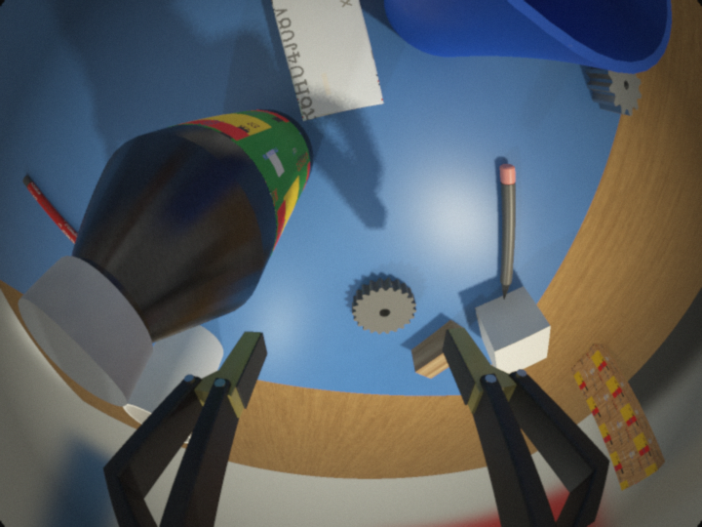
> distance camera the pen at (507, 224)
16.4 centimeters.
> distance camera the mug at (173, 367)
18.7 centimeters.
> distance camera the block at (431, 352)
22.4 centimeters.
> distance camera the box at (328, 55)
9.9 centimeters.
